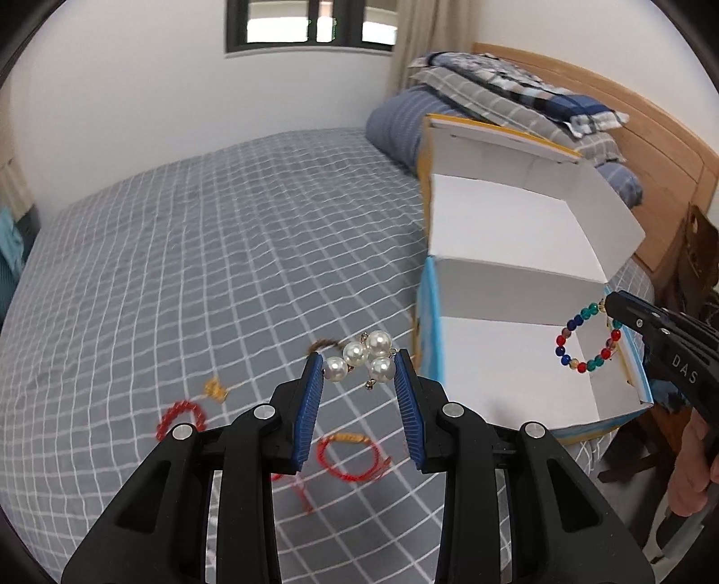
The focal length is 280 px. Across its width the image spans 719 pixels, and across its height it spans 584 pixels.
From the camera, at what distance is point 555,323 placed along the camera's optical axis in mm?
406

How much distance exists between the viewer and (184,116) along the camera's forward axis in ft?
2.286

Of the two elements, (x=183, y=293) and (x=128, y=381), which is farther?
(x=183, y=293)

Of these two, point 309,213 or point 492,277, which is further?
point 309,213

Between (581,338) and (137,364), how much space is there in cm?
75.6

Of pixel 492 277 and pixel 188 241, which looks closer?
pixel 492 277

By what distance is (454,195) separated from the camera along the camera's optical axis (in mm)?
427

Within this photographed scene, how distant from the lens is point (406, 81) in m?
0.866

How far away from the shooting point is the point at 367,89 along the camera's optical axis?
0.953 metres

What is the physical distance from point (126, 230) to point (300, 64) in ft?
2.794

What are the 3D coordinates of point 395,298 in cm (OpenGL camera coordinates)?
(6.2, -0.5, -45.0)

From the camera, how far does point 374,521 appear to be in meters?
0.218

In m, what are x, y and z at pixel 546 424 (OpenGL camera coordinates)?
(0.269, -0.184, -0.294)

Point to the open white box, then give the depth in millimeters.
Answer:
[517,288], 364 millimeters

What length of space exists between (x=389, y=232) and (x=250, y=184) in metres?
0.460

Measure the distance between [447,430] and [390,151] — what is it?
3.270 feet

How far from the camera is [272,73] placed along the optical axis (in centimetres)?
74.8

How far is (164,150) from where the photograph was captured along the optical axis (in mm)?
739
